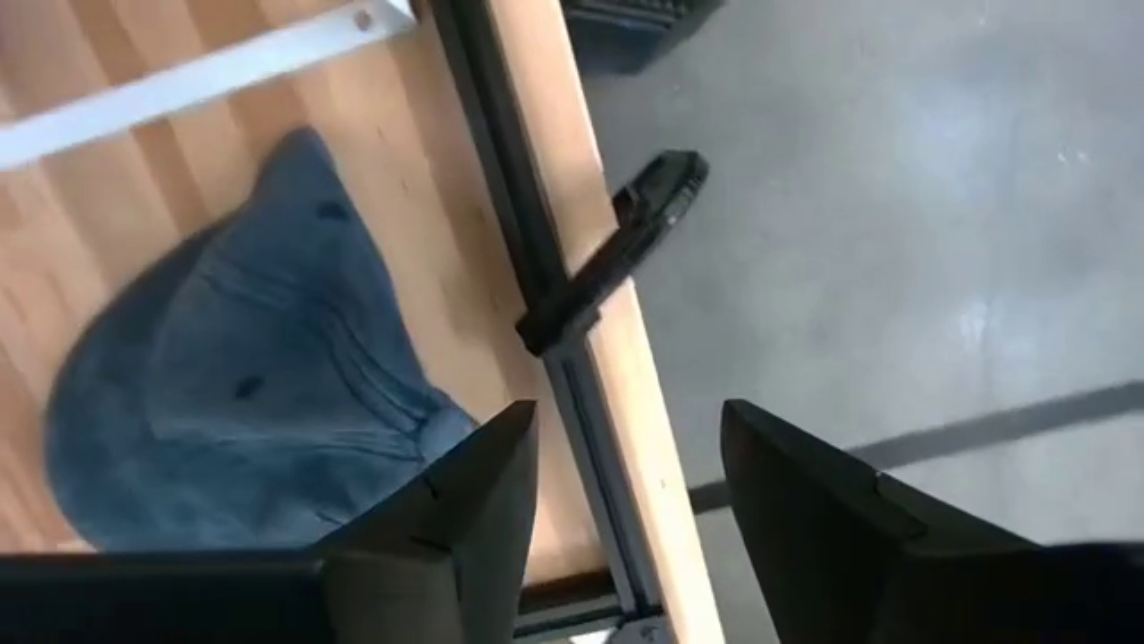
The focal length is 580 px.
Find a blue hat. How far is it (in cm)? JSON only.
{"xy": [247, 412], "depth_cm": 22.3}
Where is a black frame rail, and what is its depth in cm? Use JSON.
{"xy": [610, 600], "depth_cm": 27.1}
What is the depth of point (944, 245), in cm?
107.5
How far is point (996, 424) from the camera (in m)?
1.183
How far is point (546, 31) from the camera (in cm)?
21.5
